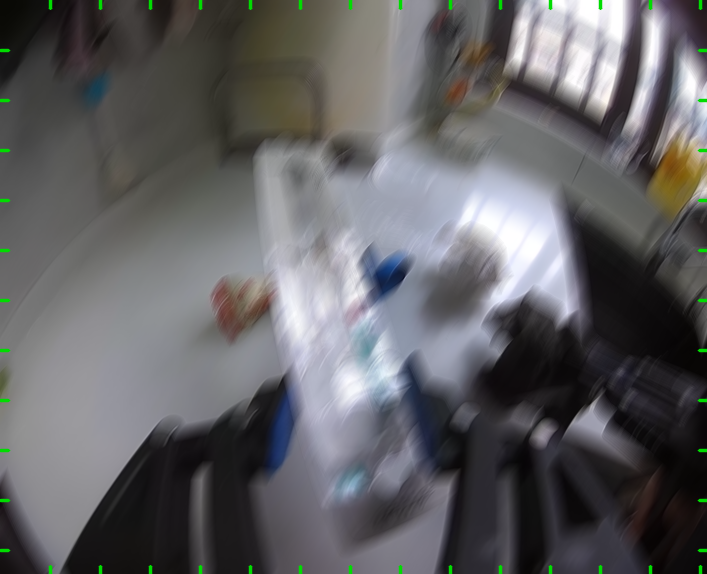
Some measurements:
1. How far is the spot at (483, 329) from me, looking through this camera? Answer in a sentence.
The range from the camera to the spot at (483, 329) is 9.0 inches.
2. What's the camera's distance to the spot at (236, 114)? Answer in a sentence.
The photo places the spot at (236, 114) at a depth of 13.9 inches.
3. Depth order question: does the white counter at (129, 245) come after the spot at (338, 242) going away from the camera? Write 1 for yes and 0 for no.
1
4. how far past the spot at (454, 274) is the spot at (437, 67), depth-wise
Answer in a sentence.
Depth-wise, the spot at (437, 67) exceeds the spot at (454, 274) by 7.9 inches.
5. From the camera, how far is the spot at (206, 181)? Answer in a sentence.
The z-distance from the camera to the spot at (206, 181) is 14.6 inches.
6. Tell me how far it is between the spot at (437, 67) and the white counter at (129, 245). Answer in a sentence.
The actual distance between the spot at (437, 67) and the white counter at (129, 245) is close to 26.0 inches.
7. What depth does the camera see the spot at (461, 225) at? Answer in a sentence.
In camera coordinates, the spot at (461, 225) has a depth of 12.9 inches.
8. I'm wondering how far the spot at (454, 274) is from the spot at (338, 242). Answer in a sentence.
The spot at (338, 242) and the spot at (454, 274) sit about 5.2 inches from each other.
